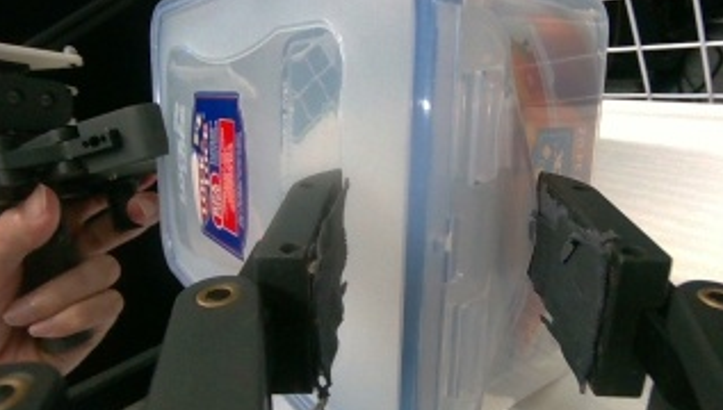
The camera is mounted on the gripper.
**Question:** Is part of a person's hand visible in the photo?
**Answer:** Yes, at the left edge

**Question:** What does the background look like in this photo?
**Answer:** It is mostly dark on the left, with a white wire grid and a pale surface on the right.

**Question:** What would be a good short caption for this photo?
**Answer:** Gripper jaws around a clear plastic container

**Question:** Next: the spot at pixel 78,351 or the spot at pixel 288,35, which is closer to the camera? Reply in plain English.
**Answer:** Pretty sure it's the spot at pixel 288,35.

